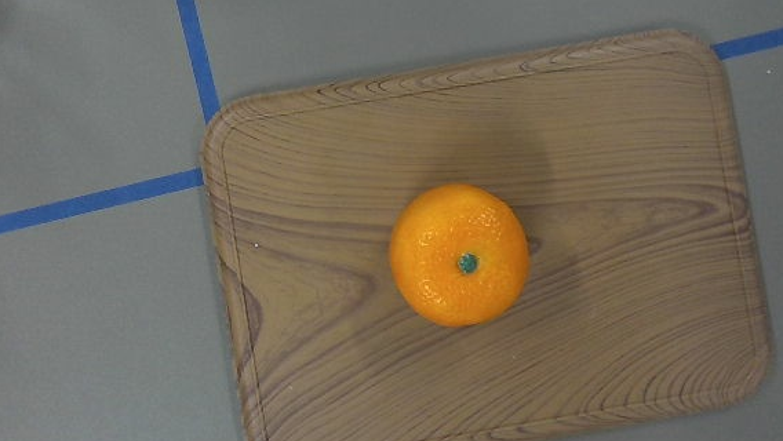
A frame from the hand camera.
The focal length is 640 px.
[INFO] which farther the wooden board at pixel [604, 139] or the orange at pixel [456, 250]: The wooden board.
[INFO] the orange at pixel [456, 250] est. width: 7 cm.
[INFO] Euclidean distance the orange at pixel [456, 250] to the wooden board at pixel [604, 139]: 12 cm.
